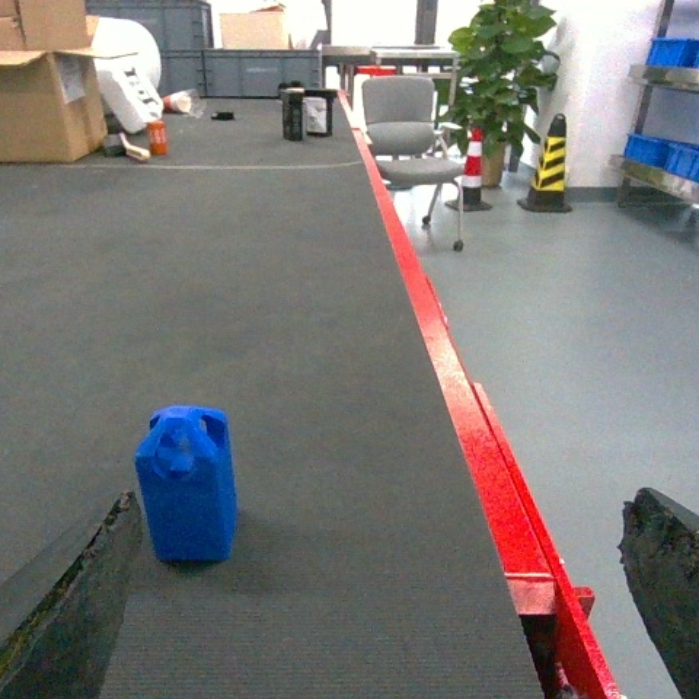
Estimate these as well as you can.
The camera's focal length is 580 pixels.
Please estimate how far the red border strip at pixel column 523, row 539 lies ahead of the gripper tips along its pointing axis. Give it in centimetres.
19.6 cm
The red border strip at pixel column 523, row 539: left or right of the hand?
right
